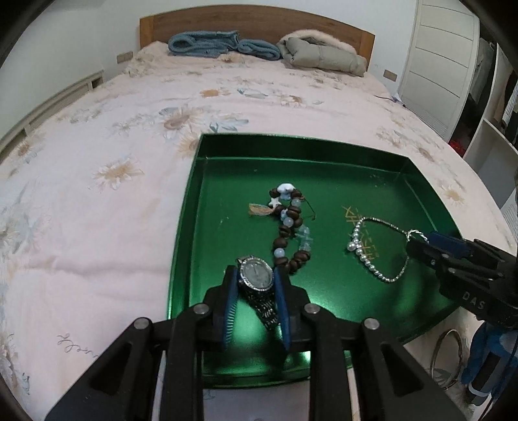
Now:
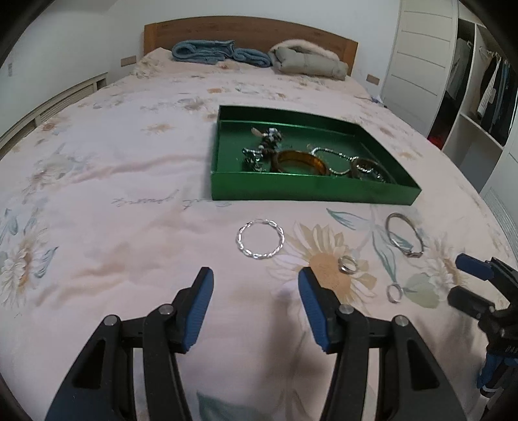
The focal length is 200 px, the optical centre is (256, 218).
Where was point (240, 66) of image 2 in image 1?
[245, 59]
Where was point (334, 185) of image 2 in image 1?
hidden
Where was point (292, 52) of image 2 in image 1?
[305, 43]
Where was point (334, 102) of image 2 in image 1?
[360, 106]
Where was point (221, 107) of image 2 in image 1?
[203, 136]
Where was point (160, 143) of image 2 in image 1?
[110, 212]
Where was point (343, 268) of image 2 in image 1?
out of view
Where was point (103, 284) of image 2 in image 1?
out of view
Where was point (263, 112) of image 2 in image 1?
[272, 141]
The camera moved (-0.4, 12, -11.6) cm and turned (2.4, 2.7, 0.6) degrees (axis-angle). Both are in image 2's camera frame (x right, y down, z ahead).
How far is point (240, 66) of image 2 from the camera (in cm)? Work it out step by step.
Match in image 1: (245, 59)
Lens distortion: too large to triangulate
Depth ≈ 102.4 cm
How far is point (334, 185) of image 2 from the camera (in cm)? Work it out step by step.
Match in image 1: hidden, so can't triangulate
Depth ≈ 20.2 cm
